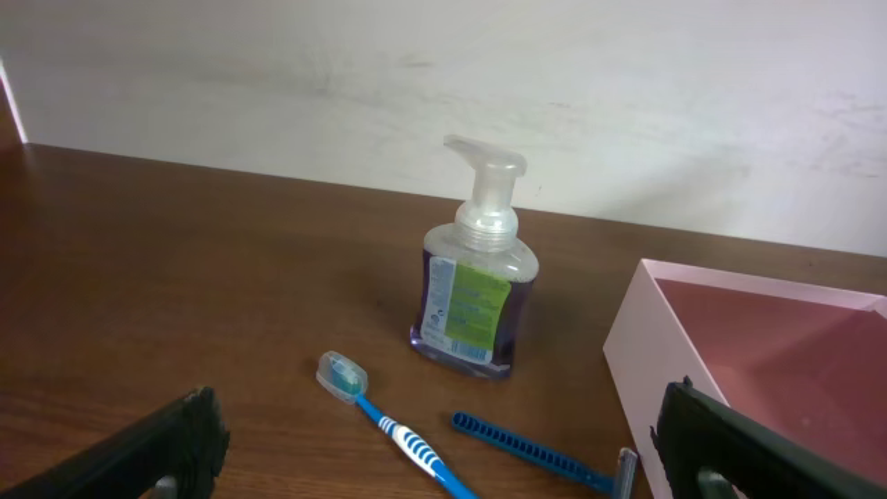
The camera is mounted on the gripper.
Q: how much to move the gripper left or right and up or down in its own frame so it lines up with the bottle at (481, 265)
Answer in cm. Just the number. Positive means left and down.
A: -2.4, 6.4
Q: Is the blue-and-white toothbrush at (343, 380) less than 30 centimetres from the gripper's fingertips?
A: Yes.
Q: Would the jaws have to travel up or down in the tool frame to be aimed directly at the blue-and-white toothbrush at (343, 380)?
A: down
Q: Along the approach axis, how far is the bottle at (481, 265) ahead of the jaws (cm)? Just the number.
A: 18.6
